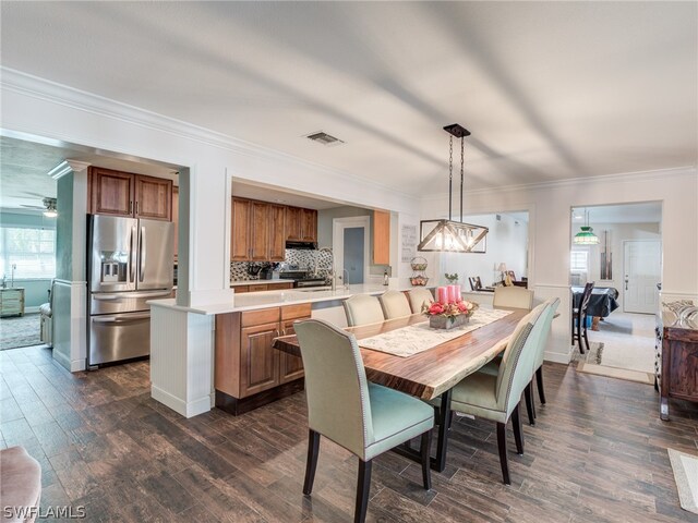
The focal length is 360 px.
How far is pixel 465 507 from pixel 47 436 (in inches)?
113

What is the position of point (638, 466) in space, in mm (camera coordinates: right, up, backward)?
(1841, -1307, -2258)

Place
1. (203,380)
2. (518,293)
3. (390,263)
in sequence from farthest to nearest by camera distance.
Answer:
(390,263)
(518,293)
(203,380)

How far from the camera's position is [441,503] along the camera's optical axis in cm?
190

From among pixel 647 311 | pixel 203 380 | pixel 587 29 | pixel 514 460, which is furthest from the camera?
pixel 647 311

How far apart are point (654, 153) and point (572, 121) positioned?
1.43 m

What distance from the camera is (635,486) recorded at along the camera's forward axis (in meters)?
2.06

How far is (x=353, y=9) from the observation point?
148cm

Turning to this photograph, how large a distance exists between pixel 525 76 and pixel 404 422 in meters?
2.01

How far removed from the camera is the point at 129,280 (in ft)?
14.1

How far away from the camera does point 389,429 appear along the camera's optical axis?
5.76 ft

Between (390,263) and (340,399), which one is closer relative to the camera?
(340,399)

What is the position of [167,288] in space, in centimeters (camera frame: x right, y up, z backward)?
(-239, -35, -467)

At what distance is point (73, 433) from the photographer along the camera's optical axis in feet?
8.59

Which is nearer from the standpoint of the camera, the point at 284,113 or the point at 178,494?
the point at 178,494

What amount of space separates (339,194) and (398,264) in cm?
166

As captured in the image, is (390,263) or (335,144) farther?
(390,263)

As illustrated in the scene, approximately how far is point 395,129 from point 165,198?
3.41 metres

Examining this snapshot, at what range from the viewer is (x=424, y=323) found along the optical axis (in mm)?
2996

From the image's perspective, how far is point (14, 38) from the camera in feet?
5.62

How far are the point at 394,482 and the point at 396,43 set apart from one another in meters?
2.38

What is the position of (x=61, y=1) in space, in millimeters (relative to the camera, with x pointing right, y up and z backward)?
(-1179, 1067, -1457)

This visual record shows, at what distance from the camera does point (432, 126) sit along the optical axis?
275cm
